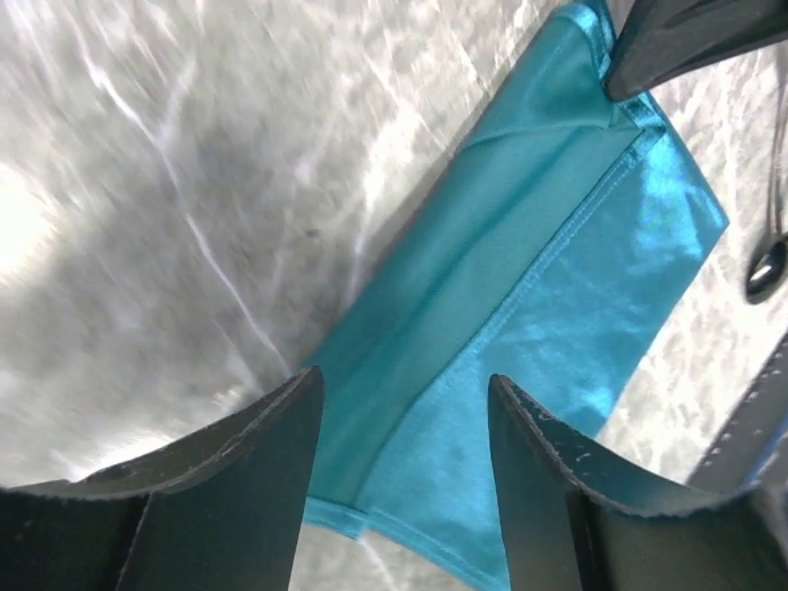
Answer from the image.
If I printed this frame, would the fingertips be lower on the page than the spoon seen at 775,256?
Yes.
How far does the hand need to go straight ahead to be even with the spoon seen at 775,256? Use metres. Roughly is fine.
0.18 metres.
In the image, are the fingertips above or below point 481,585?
Above.
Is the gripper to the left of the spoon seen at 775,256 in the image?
Yes
